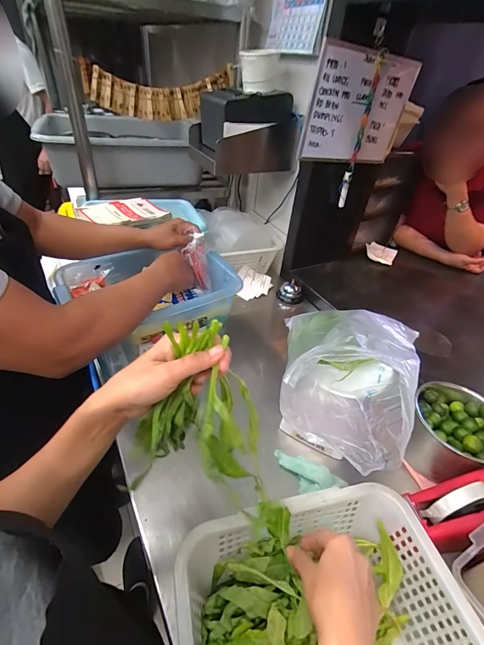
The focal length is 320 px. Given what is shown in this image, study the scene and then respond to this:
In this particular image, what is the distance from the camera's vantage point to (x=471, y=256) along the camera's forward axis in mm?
1076

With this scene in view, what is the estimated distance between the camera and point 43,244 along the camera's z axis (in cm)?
66.9

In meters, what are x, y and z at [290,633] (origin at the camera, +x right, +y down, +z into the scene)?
(0.048, 0.311, 0.320)

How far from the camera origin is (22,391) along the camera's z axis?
0.48 m

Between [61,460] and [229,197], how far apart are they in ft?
3.29

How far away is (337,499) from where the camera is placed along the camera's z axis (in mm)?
417

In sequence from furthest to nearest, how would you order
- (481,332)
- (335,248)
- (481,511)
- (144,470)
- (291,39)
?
1. (335,248)
2. (481,332)
3. (291,39)
4. (481,511)
5. (144,470)

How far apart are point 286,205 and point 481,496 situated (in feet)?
2.67

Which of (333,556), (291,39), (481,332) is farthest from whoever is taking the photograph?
(481,332)

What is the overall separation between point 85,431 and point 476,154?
1.23 metres

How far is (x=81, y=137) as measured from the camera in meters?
0.88

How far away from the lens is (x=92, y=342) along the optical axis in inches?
16.20

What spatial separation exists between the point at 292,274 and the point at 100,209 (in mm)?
584

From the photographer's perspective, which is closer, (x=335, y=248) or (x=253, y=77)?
(x=253, y=77)

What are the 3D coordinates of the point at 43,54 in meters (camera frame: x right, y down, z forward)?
(-0.890, -1.200, 1.435)

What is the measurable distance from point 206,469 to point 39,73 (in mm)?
2051

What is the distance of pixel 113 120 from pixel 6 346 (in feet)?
3.26

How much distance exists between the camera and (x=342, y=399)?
19.01 inches

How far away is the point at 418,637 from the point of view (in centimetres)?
38.1

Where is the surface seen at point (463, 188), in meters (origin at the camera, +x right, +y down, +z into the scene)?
(0.700, -0.424, 1.011)

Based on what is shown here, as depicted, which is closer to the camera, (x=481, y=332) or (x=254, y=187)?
(x=481, y=332)

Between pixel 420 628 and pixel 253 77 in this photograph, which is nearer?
pixel 420 628

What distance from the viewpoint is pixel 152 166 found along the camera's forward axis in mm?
973
